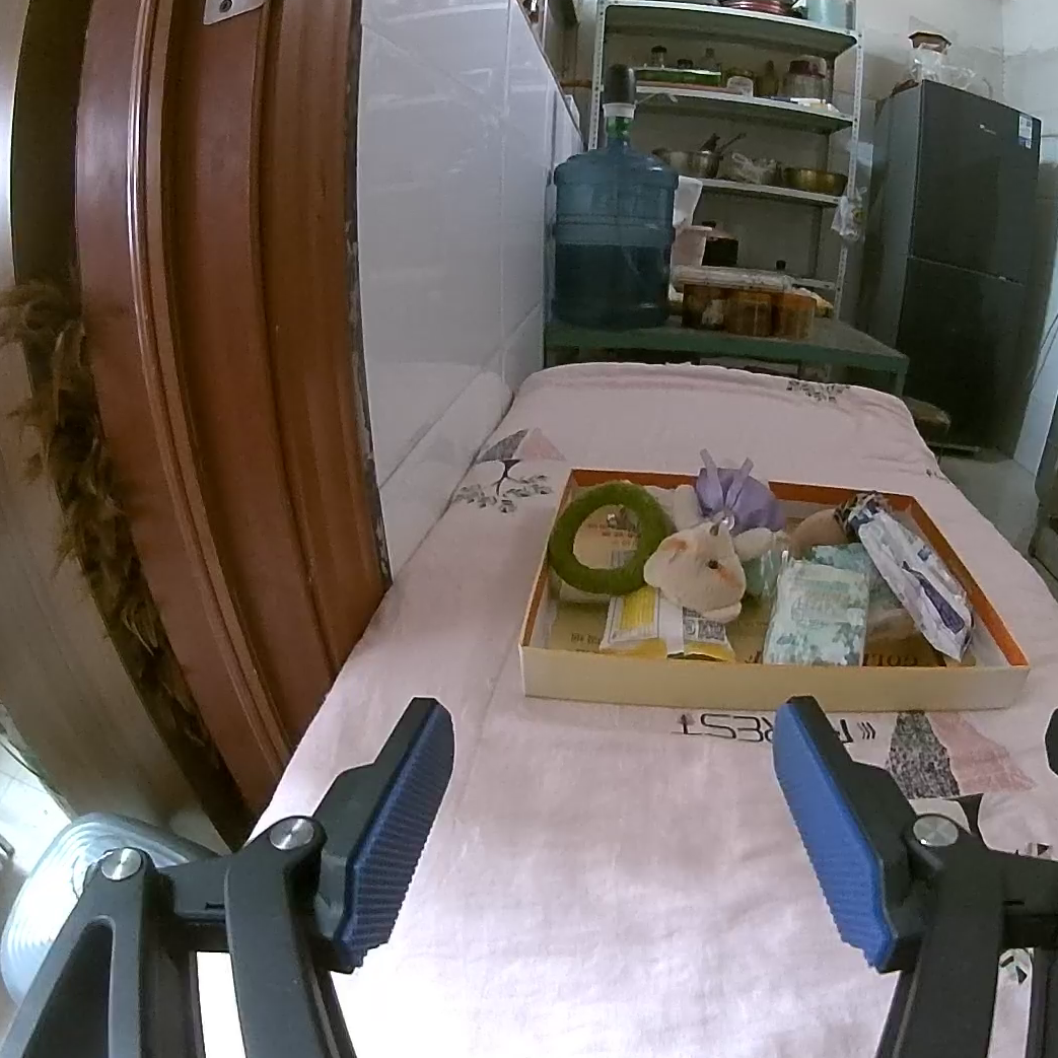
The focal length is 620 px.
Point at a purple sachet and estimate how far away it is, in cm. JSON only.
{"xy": [730, 494], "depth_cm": 37.2}
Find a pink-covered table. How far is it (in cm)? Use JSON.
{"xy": [624, 954], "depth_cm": 20.1}
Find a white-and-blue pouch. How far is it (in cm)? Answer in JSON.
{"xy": [918, 578], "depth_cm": 34.4}
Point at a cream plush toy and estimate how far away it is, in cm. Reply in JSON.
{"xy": [700, 570], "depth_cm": 35.3}
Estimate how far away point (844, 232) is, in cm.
200.2
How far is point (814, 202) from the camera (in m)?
2.072
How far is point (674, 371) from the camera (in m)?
0.859
